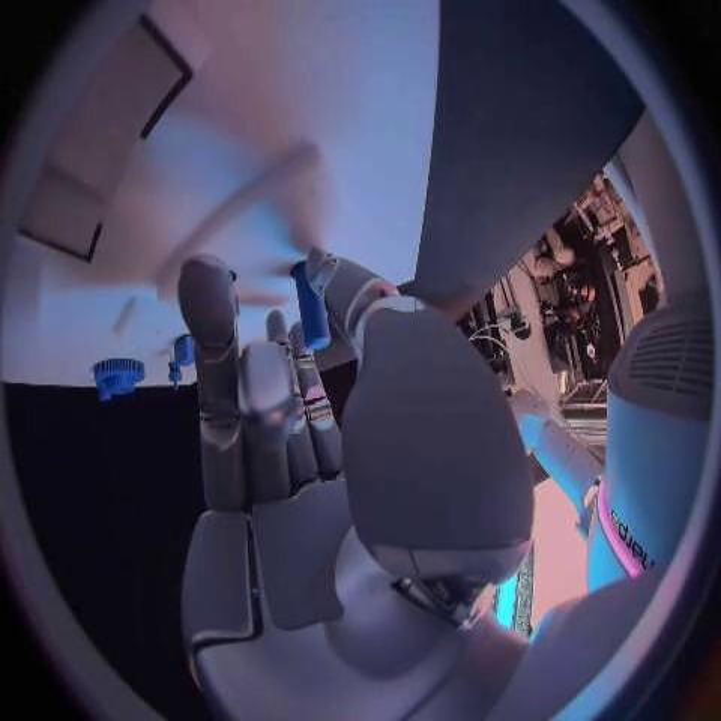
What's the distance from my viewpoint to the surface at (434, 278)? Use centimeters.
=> Looks like 22.5 cm.
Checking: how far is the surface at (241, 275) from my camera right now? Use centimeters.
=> 10.3 cm or so.
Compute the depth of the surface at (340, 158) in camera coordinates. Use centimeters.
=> It's 6.7 cm away.
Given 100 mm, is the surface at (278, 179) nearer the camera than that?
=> Yes
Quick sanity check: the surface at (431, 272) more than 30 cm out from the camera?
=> No
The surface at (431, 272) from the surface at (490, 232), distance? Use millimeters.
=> That's roughly 73 mm.
